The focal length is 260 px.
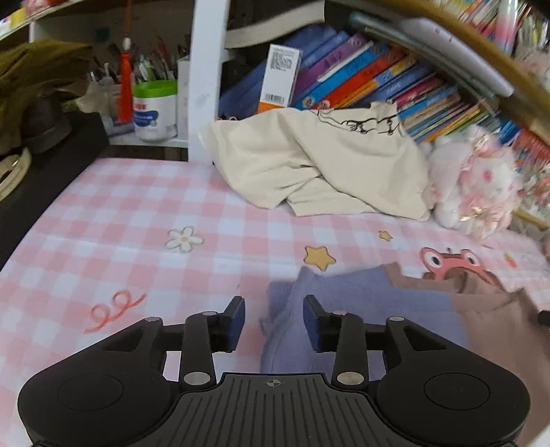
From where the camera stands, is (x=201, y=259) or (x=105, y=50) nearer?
(x=201, y=259)

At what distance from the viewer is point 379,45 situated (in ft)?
1.101

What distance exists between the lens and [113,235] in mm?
243

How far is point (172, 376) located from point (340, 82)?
0.446 meters

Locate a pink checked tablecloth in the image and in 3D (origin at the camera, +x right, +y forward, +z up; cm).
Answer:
(141, 204), at (-16.2, 29.0, 2.5)

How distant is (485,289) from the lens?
9.67 inches

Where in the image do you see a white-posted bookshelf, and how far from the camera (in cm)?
(205, 78), 30.2 cm

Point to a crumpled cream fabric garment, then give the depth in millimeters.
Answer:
[326,169], 340 millimeters

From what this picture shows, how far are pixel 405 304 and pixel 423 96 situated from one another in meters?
0.371

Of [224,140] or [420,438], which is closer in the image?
[420,438]

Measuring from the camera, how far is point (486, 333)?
0.626 feet

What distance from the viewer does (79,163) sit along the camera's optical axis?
1.031ft

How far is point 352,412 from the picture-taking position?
45mm

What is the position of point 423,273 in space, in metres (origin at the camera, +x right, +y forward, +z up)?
(0.181, 0.278, -0.058)

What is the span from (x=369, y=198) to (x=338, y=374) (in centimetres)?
32.1

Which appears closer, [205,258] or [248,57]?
[205,258]

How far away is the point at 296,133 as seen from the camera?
13.04 inches

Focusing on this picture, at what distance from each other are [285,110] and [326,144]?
0.074m

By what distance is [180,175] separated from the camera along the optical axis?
1.151 feet

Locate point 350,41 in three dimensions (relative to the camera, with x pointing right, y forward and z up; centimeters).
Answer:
(12.1, 33.8, 29.6)
